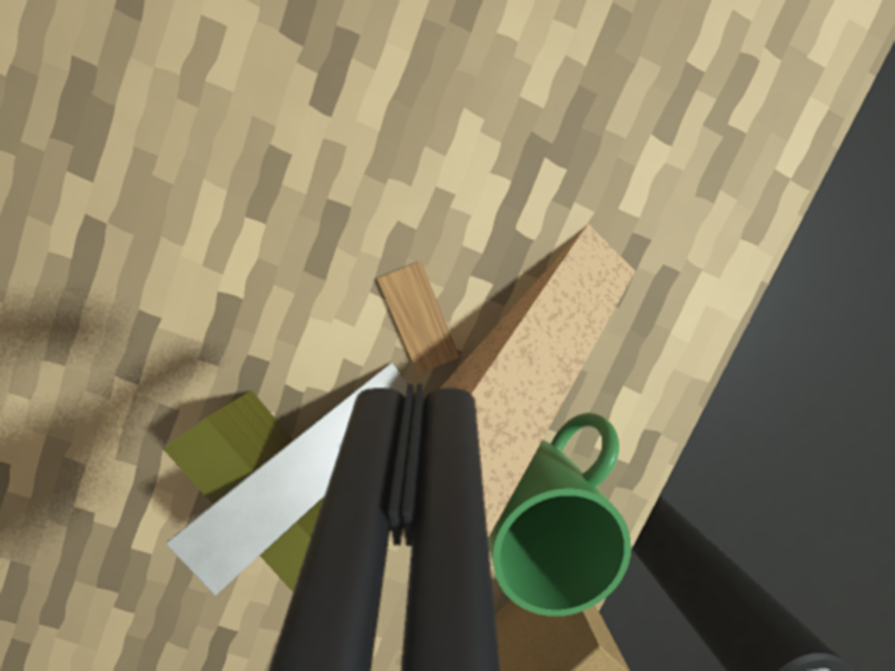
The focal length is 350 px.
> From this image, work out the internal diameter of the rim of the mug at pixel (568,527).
71 millimetres
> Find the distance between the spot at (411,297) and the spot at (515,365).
92 millimetres
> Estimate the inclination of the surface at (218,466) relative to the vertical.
90 degrees
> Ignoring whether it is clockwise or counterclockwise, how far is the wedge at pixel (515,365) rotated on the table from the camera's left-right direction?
48 degrees
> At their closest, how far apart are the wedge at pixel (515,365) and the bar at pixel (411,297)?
6 millimetres
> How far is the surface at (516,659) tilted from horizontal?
90 degrees
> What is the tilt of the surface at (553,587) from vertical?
0 degrees
